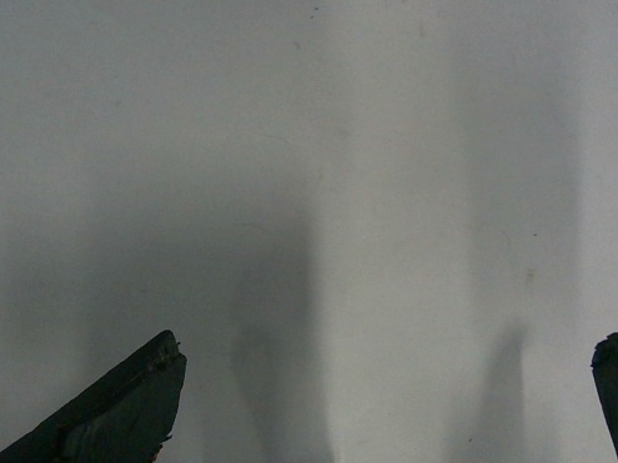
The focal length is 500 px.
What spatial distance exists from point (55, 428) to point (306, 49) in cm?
9.2

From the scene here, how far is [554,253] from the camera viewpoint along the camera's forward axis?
4.83 inches

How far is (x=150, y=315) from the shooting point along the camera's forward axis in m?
0.111

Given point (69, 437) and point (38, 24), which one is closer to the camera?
point (69, 437)

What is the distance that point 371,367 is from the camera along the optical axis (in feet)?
0.382

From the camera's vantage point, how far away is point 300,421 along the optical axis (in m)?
0.114

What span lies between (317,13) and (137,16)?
4.1cm

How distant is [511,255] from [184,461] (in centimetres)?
9.1

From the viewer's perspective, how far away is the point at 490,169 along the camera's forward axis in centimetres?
12.2

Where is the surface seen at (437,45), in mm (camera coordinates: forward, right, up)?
(122, 32, 46)

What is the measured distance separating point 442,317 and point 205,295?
0.184 feet

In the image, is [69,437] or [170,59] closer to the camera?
[69,437]

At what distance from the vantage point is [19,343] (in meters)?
0.110

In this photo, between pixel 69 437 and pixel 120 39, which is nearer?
pixel 69 437

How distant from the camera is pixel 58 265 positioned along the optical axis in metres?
0.112

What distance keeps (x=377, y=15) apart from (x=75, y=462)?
4.32 inches

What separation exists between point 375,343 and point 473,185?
4.6 centimetres

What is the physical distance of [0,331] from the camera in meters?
0.110

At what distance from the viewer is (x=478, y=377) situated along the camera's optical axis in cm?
11.9

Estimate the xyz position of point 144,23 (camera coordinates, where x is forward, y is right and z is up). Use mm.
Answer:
(117, -38, 48)

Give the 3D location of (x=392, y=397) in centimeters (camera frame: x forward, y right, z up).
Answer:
(11.7, 2.0, -4.0)
